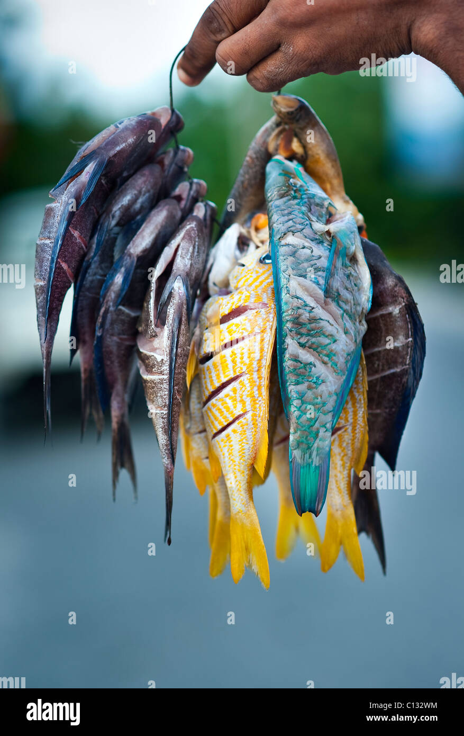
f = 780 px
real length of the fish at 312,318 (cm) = 18.0
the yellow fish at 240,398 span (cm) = 18.1
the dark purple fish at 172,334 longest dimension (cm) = 18.7
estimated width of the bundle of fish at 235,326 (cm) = 21.0
